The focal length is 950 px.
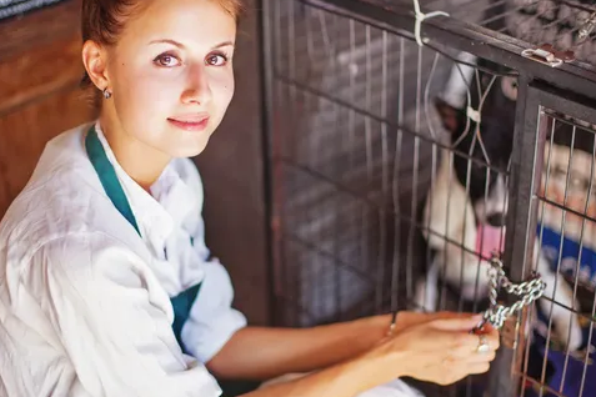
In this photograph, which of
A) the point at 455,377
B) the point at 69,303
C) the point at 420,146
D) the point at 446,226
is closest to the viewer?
the point at 69,303

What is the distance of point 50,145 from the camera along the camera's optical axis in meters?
1.44

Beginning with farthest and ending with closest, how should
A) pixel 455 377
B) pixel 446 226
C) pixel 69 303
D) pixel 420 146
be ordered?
pixel 420 146
pixel 446 226
pixel 455 377
pixel 69 303

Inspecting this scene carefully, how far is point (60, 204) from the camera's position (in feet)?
4.31

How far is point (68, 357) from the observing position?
134cm

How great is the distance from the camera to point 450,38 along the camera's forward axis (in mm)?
1472

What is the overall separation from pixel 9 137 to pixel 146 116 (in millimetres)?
412

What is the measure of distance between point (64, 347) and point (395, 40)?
1.07 m

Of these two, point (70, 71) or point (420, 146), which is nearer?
point (70, 71)

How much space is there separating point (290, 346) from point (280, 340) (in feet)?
0.07

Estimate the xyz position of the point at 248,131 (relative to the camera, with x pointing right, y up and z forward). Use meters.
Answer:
(-0.10, 0.14, 1.96)

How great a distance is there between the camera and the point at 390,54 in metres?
2.06

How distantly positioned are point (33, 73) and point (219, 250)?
68cm

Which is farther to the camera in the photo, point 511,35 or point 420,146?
point 420,146

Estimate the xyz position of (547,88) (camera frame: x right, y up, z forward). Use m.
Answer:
(0.35, 0.16, 1.35)

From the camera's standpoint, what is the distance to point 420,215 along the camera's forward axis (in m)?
2.04

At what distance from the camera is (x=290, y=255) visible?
2.10 meters

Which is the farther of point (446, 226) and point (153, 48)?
point (446, 226)

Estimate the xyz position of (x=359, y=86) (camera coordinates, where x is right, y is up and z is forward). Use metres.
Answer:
(0.13, 0.24, 2.04)

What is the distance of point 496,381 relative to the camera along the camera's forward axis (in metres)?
1.62

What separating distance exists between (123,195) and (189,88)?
201 mm

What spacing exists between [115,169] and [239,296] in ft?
2.79

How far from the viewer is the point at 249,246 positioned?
2.11 meters
